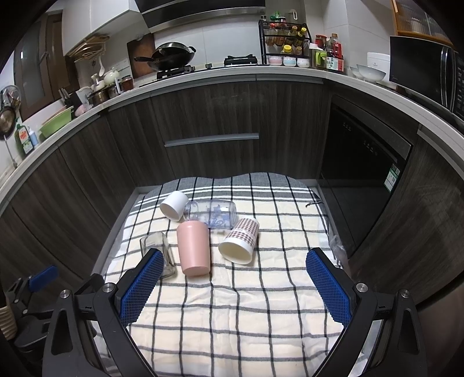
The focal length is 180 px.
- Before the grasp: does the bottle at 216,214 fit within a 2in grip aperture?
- no
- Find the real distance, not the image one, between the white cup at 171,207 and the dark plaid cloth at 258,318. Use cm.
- Approximately 33.7cm.
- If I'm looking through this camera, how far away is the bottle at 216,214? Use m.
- Approximately 0.430m.
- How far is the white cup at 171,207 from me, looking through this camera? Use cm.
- That's 44.7cm.
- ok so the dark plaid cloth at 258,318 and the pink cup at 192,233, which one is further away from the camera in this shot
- That's the pink cup.
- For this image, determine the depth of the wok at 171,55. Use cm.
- Approximately 78.9cm.
